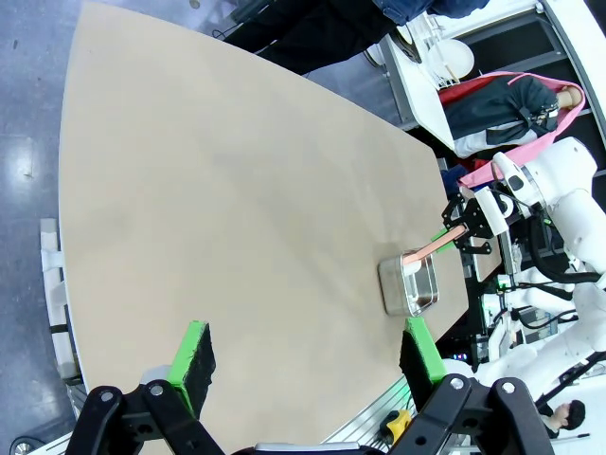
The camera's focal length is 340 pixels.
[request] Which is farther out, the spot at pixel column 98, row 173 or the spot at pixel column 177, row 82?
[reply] spot at pixel column 177, row 82
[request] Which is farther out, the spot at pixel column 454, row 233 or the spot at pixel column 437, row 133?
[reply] spot at pixel column 437, row 133
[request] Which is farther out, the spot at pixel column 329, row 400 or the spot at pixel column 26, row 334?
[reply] spot at pixel column 26, row 334
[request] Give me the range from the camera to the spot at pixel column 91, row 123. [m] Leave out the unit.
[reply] 0.284
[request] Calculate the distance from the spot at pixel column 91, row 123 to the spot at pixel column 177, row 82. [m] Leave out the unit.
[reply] 0.132
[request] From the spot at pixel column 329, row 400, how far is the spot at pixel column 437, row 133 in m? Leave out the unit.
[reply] 1.287
